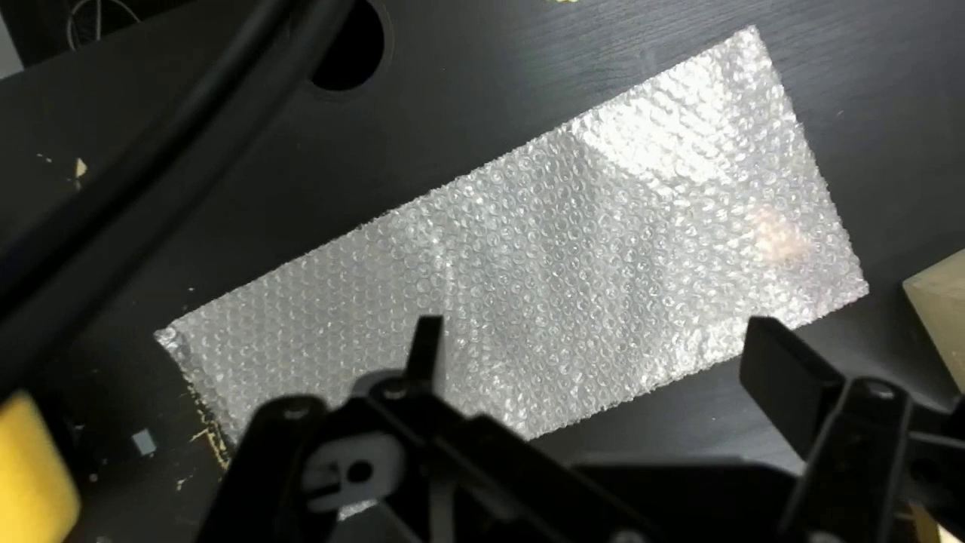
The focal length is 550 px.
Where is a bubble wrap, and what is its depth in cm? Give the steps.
Location: (519, 256)
Endpoints: (454, 180), (577, 422)
Apparent size = sqrt((577 - 454)^2 + (422 - 180)^2) = 271 px
True size: about 21.7 cm
Depth = focal length * true size / apparent size = 550 * 21.7 / 271 = 44.0 cm
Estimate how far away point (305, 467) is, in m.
0.098
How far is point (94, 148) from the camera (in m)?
0.439
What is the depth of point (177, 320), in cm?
45.9
